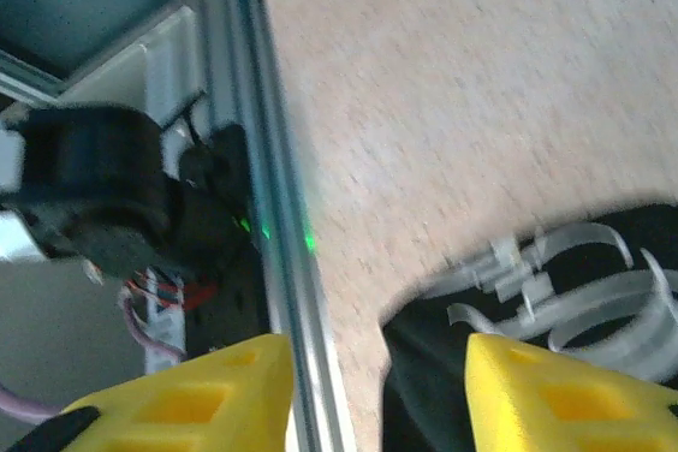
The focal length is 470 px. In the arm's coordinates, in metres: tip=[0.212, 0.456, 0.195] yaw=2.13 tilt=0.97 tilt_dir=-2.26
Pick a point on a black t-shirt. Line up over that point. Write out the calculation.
Black t-shirt: at (427, 430)
Where the gripper would land: (527, 382)
Error right in the picture ≈ -0.041 m
Error up in the picture ≈ -0.019 m
Picture right, in the arm's axes = (cos(yaw), sin(yaw)) = (cos(2.13), sin(2.13)) = (-0.531, 0.848)
Picture up, in the arm's axes = (-sin(yaw), cos(yaw)) = (-0.848, -0.531)
Move = error right * picture right + error up * picture up = -0.041 * (-0.531, 0.848) + (-0.019) * (-0.848, -0.531) = (0.038, -0.025) m
New position = tip + move = (0.212, 0.456) + (0.038, -0.025) = (0.250, 0.431) m
Distance to move = sqrt(0.038^2 + (-0.025)^2) = 0.045 m
Lined up to begin with (within 0.02 m)? 0.045 >= 0.02, so no
